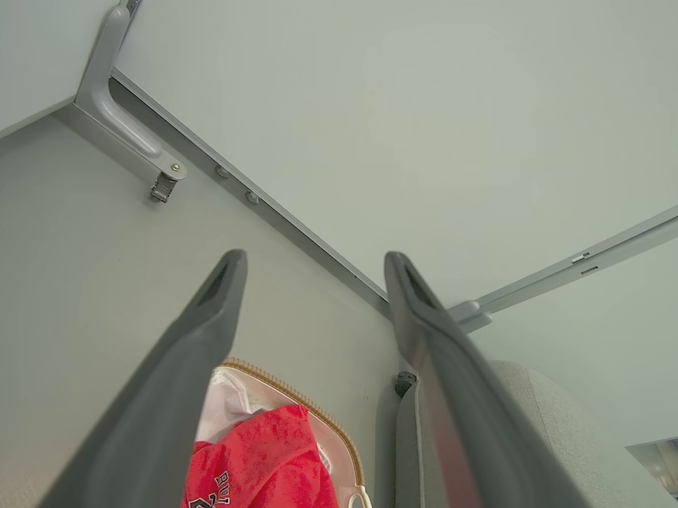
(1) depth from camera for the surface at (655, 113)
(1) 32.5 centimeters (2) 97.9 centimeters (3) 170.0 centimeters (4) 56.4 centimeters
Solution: (4)
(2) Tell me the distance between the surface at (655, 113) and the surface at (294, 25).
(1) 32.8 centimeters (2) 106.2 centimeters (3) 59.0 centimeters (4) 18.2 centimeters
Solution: (3)
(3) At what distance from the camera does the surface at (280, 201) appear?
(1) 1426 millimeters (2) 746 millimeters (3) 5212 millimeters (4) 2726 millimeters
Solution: (2)
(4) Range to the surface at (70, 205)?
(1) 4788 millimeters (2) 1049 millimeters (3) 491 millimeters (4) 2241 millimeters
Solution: (3)
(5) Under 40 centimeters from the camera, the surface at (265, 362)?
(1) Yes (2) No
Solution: (2)
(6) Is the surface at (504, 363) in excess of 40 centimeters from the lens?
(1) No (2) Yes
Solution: (2)
